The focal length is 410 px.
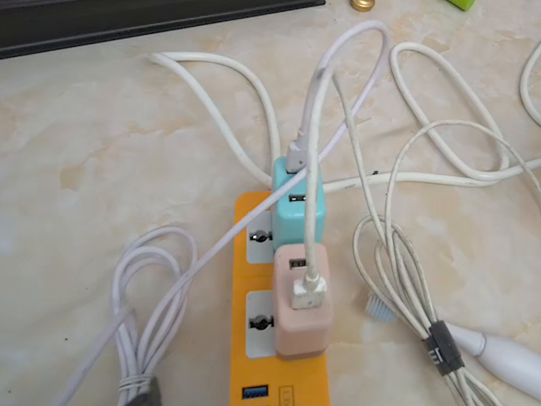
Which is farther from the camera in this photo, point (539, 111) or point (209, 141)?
point (539, 111)

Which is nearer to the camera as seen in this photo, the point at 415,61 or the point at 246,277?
the point at 246,277

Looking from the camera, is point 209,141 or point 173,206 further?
point 209,141

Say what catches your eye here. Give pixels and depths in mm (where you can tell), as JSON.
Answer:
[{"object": "pink charger", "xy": [302, 315], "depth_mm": 190}, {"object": "teal charger", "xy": [299, 212]}]

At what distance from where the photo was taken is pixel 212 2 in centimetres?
39.9

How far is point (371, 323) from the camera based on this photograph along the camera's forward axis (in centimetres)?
26.0

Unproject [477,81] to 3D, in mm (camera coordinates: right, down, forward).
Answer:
(213, -118, 387)

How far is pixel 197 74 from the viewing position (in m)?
0.372

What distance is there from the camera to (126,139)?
1.090 ft

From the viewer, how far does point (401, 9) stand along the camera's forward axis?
0.445 meters

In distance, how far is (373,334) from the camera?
25.7 cm

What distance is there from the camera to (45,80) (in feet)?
1.183

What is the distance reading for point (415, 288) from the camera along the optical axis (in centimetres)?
26.5

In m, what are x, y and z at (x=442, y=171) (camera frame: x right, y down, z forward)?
(0.145, -0.025, 0.325)

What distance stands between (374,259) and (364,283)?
1.9 centimetres

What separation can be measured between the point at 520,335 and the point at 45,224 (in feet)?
1.026

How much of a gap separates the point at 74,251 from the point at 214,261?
0.081 meters

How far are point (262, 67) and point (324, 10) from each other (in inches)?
4.54
